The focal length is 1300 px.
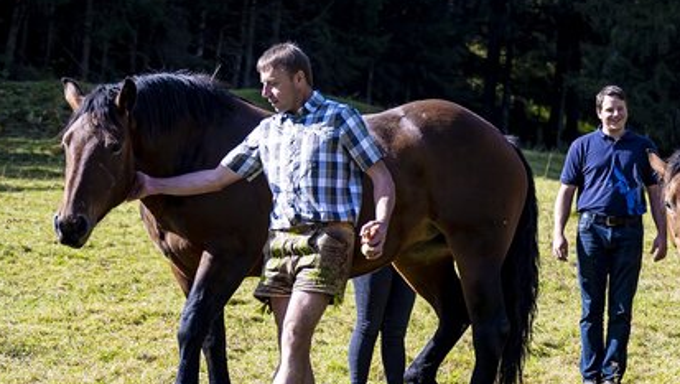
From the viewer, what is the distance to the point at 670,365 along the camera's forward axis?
35.2 feet

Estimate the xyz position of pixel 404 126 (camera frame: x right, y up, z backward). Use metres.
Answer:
(0.40, 0.41, -8.10)

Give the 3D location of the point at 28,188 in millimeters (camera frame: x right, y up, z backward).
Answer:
(-4550, 26, -19912)

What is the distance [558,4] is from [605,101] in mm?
32784

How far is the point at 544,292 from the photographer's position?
14.1m

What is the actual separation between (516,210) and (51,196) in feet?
39.8

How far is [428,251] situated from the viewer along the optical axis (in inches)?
331

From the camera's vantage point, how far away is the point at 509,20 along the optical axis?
43.0 metres

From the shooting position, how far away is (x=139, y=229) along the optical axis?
16954 millimetres

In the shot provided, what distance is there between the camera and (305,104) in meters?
6.81

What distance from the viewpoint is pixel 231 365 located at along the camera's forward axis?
10.6 m

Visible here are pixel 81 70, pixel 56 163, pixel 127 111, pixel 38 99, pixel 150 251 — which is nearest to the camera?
pixel 127 111

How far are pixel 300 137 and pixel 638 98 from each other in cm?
2933

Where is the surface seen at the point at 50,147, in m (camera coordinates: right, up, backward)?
(-5.09, 0.76, -23.94)

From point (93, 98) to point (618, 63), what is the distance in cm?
2906

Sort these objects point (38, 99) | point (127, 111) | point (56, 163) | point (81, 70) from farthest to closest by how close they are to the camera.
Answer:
point (81, 70) → point (38, 99) → point (56, 163) → point (127, 111)

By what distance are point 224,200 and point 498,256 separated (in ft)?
5.69

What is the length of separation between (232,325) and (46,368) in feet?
7.59

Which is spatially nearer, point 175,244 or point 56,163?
point 175,244

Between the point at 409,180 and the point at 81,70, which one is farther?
the point at 81,70

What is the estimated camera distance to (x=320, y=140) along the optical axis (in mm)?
6638

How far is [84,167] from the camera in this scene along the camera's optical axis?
758 cm
